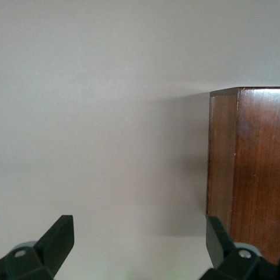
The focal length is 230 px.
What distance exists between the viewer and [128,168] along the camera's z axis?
0.62 meters

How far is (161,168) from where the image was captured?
614 mm

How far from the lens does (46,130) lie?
62.3cm

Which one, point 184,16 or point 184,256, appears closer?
point 184,16

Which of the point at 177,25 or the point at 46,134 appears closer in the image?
the point at 177,25

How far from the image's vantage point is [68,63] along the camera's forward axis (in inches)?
23.21

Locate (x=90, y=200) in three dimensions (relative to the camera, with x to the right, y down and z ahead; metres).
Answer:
(-0.139, 0.171, 0.647)

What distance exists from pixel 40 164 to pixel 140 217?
1.041 feet

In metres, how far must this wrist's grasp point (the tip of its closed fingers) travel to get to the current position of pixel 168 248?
0.56

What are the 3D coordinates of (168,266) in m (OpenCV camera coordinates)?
(0.086, 0.379, 0.662)

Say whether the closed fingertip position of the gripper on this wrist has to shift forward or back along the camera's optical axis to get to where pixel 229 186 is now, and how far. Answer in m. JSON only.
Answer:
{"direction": "forward", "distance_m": 0.249}

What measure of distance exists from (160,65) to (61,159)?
36.5cm

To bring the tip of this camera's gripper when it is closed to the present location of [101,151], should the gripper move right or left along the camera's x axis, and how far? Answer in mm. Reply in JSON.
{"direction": "left", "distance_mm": 104}

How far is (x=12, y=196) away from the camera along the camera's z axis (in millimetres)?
664

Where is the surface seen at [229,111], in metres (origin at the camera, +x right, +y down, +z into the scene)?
(0.167, -0.053, 0.414)

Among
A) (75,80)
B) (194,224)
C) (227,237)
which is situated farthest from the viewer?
(194,224)

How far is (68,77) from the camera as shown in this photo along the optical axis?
59.5 centimetres

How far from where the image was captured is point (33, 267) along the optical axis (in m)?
0.10

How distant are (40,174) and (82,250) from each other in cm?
25.8

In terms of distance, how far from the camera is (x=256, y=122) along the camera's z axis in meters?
0.37

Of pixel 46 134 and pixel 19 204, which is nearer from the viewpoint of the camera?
pixel 46 134

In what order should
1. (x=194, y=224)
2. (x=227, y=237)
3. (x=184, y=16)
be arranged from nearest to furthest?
(x=227, y=237)
(x=184, y=16)
(x=194, y=224)

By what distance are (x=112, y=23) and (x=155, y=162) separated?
1.211 feet

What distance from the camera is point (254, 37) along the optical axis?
0.54 metres

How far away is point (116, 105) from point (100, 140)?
0.10 m

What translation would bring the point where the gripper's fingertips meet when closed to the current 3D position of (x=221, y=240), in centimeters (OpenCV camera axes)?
(4.3, -1.1, -4.7)

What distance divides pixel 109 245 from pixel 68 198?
18.4cm
